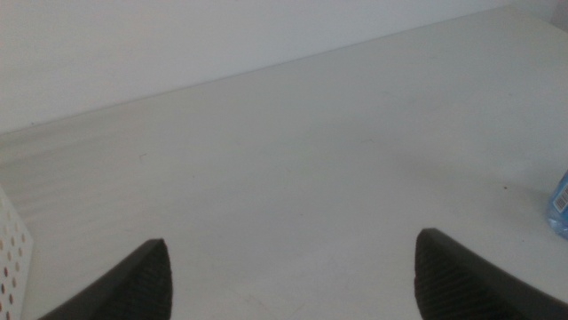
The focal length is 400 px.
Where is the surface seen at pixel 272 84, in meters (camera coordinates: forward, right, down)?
(0.608, -0.018, -0.115)

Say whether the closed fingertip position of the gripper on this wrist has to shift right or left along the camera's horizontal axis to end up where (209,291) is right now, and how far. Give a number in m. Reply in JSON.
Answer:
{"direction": "left", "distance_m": 0.068}

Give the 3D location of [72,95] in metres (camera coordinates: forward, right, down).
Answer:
(0.531, -0.278, -0.085)

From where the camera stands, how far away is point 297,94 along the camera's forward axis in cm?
58.3

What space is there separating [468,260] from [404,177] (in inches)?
14.45

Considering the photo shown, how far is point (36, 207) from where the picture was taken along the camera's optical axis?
0.433 metres

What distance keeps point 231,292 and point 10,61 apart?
0.380m

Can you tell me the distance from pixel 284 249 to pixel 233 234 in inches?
2.10

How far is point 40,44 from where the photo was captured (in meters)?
0.475

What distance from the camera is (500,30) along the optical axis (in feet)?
2.332

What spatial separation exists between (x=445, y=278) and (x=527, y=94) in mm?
564

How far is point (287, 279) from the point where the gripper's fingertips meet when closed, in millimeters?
251

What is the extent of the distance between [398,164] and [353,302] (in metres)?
0.187

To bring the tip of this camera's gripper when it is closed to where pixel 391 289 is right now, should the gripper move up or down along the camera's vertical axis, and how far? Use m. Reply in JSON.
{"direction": "down", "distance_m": 0.081}

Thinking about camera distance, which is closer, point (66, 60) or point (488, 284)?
point (488, 284)

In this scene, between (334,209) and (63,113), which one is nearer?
(334,209)

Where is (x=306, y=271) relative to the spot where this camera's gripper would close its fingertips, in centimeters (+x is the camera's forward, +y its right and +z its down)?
(24.4, 1.7, 7.0)

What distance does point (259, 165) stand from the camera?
1.551 feet

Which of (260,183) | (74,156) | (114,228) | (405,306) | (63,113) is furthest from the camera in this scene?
(63,113)

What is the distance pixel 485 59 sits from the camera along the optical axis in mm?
640

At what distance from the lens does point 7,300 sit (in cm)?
32.1

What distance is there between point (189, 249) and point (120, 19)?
0.300 metres

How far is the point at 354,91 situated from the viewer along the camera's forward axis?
1.923 feet

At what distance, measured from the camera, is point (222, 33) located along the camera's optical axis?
56.1cm

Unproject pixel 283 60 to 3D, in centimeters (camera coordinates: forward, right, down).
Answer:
(63.2, 0.0, -15.7)

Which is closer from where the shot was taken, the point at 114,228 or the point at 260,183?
the point at 114,228

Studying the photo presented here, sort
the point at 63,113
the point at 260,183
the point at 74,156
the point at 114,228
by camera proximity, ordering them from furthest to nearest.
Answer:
the point at 63,113 → the point at 74,156 → the point at 260,183 → the point at 114,228
